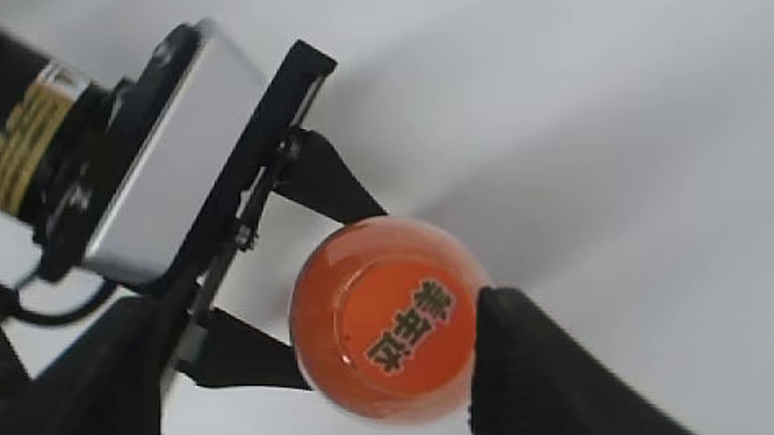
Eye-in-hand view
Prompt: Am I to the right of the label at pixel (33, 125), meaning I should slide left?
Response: Yes

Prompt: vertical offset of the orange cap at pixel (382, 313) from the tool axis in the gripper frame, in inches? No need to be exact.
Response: Go 1 in down.

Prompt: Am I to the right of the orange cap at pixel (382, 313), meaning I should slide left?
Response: No

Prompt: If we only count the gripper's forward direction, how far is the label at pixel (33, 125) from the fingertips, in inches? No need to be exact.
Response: About 6 in, forward only.

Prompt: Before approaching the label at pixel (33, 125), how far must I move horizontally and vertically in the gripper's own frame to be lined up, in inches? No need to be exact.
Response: Go 4 in left and 1 in down.

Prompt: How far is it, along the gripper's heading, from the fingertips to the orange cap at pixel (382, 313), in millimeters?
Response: 48 mm.

